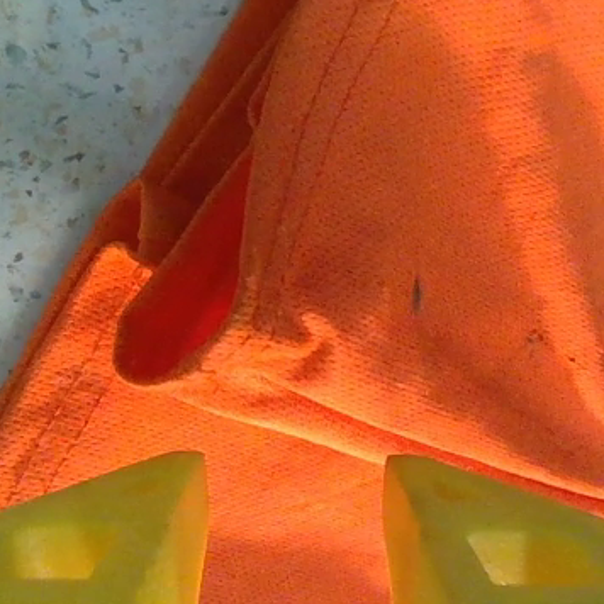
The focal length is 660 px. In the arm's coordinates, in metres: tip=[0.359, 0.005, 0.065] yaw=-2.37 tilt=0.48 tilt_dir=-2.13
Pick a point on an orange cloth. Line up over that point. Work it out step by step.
Orange cloth: pixel (475, 209)
Spot straight below the gripper: (218, 382)
Gap right in the image ≈ 0.064 m
Gap up in the image ≈ 0.021 m
Image right, in the arm's axes = (cos(yaw), sin(yaw)) = (cos(-2.37), sin(-2.37)) = (-0.717, -0.697)
Image up, in the arm's axes = (-sin(yaw), cos(yaw)) = (0.697, -0.717)
Move = gap right · image right + gap up · image up = 0.064 · (-0.717, -0.697) + 0.021 · (0.697, -0.717) = (-0.031, -0.060) m
Goal = tip + move = (0.359, 0.005) + (-0.031, -0.060) = (0.328, -0.055) m
Length of the move = √((-0.031)² + (-0.060)²) = 0.068 m
Lined up already (within 0.02 m)? 0.068 ≥ 0.02, so no
